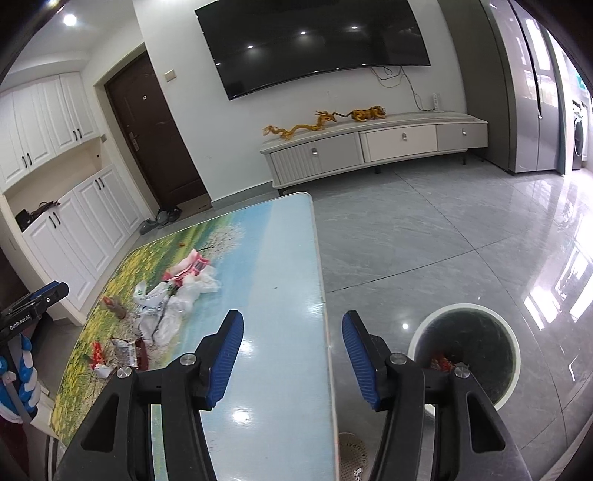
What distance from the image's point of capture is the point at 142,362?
229 mm

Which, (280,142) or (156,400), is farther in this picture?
(280,142)

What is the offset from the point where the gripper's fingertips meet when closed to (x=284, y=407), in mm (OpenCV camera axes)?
(-8, 96, 42)

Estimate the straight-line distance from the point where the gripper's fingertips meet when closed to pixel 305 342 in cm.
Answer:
10.3

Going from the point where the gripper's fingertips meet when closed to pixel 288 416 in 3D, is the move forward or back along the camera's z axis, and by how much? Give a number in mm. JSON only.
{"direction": "forward", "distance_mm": 35}

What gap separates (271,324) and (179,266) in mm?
188

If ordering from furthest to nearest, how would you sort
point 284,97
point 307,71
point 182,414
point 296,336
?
point 284,97 → point 307,71 → point 296,336 → point 182,414

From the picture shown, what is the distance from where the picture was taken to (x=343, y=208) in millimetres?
1283

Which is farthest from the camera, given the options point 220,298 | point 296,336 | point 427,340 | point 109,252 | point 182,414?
point 109,252

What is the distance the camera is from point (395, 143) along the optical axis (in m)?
1.27

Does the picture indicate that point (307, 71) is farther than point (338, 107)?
No

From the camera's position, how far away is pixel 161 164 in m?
2.13

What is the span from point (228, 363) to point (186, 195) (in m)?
2.71

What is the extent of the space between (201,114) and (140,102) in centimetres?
119.4

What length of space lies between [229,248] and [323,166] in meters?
1.18

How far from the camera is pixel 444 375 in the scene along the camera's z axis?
0.216ft

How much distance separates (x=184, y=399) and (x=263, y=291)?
0.24 meters

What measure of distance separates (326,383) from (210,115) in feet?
5.83

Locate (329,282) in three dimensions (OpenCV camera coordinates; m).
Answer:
(0.145, 0.098, 0.888)

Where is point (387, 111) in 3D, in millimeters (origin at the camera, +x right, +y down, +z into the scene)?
(721, -1112, 1363)

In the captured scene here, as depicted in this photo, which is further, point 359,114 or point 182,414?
point 359,114

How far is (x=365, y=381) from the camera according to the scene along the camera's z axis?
75 millimetres

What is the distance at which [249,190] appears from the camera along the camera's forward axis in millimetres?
1775

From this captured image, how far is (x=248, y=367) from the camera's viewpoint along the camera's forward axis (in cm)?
21.4

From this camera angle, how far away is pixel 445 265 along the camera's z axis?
2.485 ft

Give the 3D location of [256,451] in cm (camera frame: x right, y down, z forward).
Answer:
(-3.1, 16.7, 14.2)

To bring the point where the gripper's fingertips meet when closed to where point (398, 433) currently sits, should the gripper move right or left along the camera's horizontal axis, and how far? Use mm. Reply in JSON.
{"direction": "right", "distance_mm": 27}
